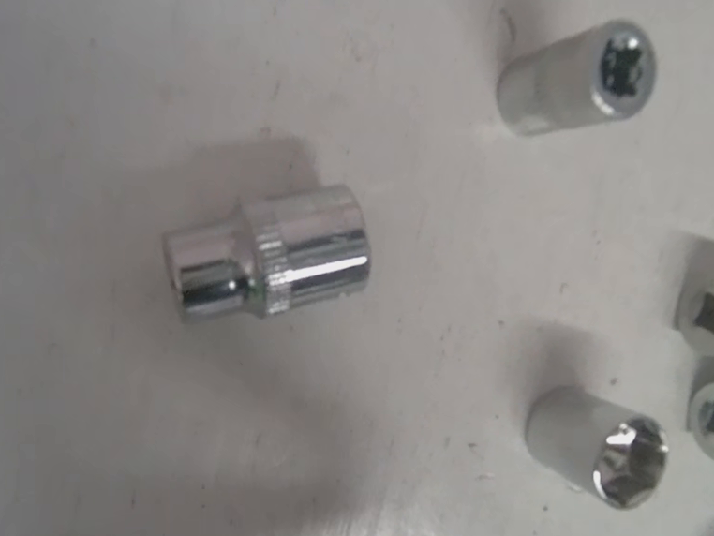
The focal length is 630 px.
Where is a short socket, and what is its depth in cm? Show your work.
Pixel: (602, 446)
Edge pixels: (579, 486), (612, 403)
Size in the image = √((612 - 579)² + (486 - 403)²) = 89 px
Physical size ≈ 1.6 cm
Distance = focal length × physical size / size in the image = 630 × 1.6 / 89 = 11.3 cm
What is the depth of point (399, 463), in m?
0.121
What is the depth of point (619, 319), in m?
0.134
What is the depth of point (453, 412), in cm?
12.3
